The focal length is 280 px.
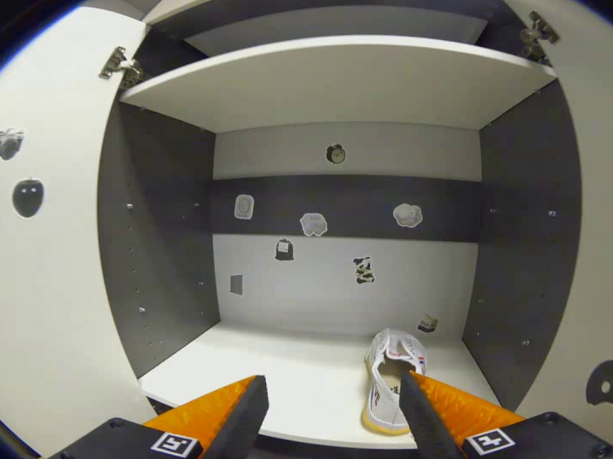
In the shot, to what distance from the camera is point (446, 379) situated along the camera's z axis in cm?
29.5

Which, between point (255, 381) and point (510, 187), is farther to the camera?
point (510, 187)

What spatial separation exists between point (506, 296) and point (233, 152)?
544mm

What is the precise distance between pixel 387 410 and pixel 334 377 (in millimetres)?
135

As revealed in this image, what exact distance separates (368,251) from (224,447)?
42.4 cm

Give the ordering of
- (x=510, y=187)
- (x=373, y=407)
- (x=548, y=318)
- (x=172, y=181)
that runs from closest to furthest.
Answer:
1. (x=548, y=318)
2. (x=373, y=407)
3. (x=510, y=187)
4. (x=172, y=181)

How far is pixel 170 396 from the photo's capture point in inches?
10.49

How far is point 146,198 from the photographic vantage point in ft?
1.134

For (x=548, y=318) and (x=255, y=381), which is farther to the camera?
(x=548, y=318)

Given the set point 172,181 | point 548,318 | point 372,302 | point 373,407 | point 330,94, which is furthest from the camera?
point 372,302

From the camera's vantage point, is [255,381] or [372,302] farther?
[372,302]

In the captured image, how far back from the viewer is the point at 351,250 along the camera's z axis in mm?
470

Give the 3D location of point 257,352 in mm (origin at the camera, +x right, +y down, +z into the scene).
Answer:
(-86, 232, 411)

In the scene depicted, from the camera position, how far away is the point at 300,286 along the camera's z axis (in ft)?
1.635

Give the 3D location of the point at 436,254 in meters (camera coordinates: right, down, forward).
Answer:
(0.224, 0.045, 0.430)

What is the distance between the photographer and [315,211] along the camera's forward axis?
1.582 ft

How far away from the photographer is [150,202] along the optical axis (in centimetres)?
35.5

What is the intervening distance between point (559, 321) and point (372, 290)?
336mm

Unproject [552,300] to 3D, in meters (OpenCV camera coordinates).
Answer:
(0.227, 0.067, 0.168)

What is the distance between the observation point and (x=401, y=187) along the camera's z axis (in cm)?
44.1

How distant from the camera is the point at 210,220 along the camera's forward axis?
526 millimetres

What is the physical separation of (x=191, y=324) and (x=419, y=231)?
448 mm

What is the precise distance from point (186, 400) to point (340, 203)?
42.3cm
